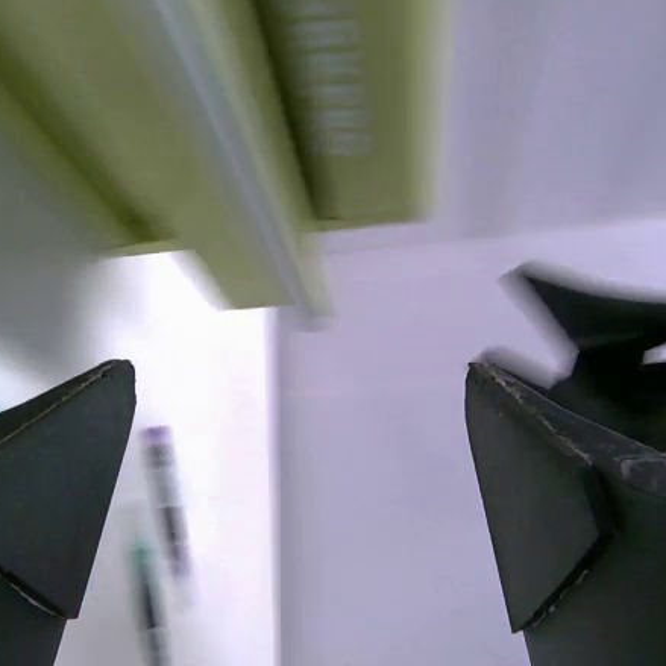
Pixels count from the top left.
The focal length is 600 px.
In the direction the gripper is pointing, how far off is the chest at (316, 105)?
About 6.3 inches, forward only.
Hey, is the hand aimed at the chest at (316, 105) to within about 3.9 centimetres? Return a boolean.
true
